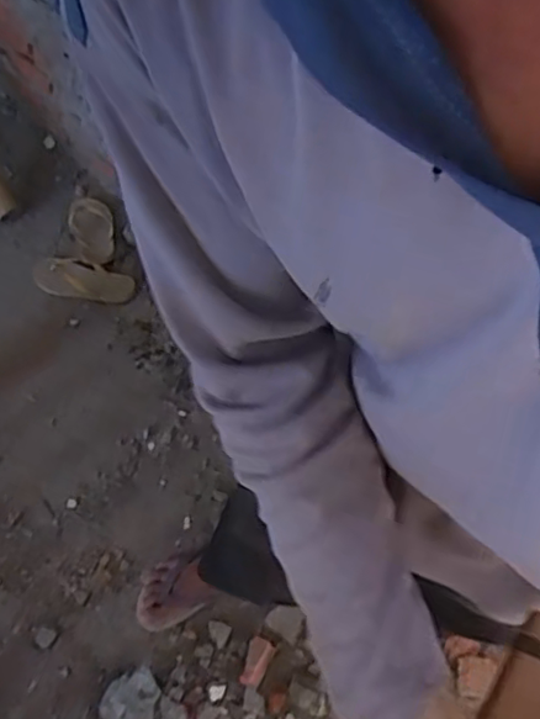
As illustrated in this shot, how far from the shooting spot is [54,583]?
1265 millimetres

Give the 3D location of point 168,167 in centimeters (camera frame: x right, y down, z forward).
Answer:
(-4.3, -8.1, 30.1)

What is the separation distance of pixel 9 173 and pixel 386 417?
1646 mm

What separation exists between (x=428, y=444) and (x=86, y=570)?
3.468ft

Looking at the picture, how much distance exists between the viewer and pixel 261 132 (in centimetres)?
23.9

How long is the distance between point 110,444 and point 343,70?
1292 millimetres

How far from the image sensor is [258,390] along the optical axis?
39.1 cm

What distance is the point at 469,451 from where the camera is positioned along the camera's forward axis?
0.329 m

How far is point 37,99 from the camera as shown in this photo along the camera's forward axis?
1.754 metres

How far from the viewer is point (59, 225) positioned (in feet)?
5.621

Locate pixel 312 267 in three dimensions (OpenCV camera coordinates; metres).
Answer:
(0.017, -0.036, 0.280)

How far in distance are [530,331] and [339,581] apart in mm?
195

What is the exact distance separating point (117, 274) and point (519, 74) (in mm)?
1508

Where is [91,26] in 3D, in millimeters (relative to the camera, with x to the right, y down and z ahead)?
(-63, -118, 251)

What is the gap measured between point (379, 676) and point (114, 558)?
1.002 metres

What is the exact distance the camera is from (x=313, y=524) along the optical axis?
38.8cm

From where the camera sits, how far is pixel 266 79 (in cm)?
22.6

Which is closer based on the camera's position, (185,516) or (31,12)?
(185,516)

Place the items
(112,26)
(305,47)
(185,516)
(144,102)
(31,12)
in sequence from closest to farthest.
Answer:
(305,47) < (112,26) < (144,102) < (185,516) < (31,12)

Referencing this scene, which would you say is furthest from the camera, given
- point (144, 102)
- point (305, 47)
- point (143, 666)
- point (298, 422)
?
point (143, 666)

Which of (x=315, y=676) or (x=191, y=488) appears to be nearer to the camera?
(x=315, y=676)

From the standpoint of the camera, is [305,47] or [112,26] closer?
[305,47]

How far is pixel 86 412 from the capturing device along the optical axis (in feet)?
4.755
